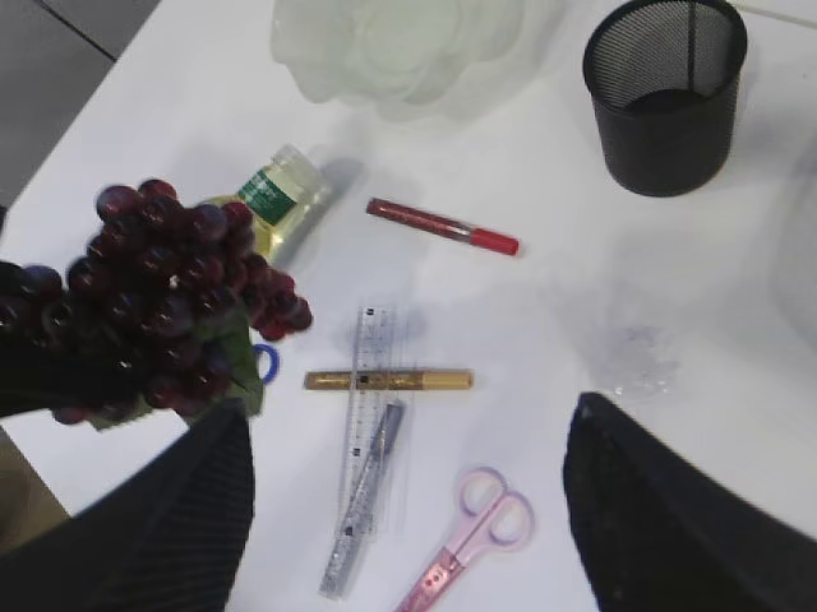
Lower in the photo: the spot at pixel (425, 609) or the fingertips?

The spot at pixel (425, 609) is lower in the photo.

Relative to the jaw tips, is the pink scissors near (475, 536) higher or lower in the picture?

The pink scissors near (475, 536) is lower in the picture.

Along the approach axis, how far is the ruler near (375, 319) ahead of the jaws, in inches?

About 12.6 inches along the axis.

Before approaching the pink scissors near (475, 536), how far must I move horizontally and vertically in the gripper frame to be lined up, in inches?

It's 1.8 inches to the right and 9.2 inches down in the gripper's frame.

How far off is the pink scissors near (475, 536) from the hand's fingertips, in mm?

307 millimeters in a straight line.

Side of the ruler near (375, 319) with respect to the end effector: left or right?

Looks like left.

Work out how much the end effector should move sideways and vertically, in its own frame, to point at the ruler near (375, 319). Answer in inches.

Aligning the claw with the ruler near (375, 319) in the gripper's frame takes 0.6 inches to the left and 5.8 inches down.

